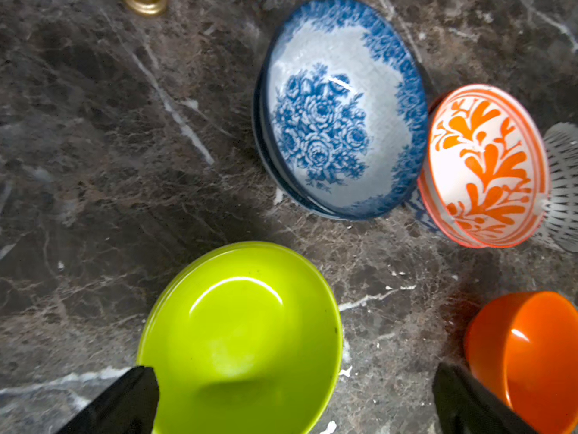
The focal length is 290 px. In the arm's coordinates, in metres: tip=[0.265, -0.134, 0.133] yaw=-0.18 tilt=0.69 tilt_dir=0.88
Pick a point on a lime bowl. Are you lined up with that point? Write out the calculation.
Lime bowl: at (242, 345)
Going straight down, the gripper lands at: (234, 314)
Error right in the image ≈ 0.007 m
Error up in the image ≈ -0.020 m
Image right, in the arm's axes = (cos(yaw), sin(yaw)) = (cos(-0.18), sin(-0.18)) = (0.984, -0.179)
Image up, in the arm's axes = (-sin(yaw), cos(yaw)) = (0.179, 0.984)
Move = error right × image right + error up × image up = 0.007 × (0.984, -0.179) + (-0.020) × (0.179, 0.984) = (0.003, -0.021) m
New position = tip + move = (0.265, -0.134) + (0.003, -0.021) = (0.268, -0.155) m
Length of the move = √(0.003² + (-0.021)²) = 0.021 m
Lined up (within 0.02 m)? 0.021 ≥ 0.02, so no
